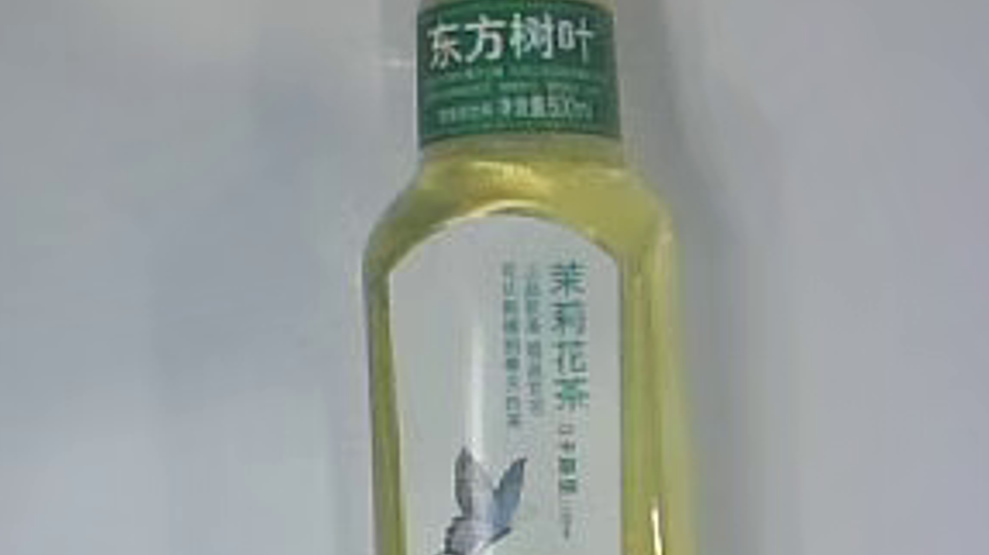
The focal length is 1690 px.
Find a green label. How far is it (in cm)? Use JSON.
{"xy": [508, 63], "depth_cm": 33.4}
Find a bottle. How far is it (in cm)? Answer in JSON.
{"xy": [525, 305], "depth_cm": 32.0}
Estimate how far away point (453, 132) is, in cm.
33.6
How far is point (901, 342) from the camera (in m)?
0.379
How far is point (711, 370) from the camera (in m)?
0.380
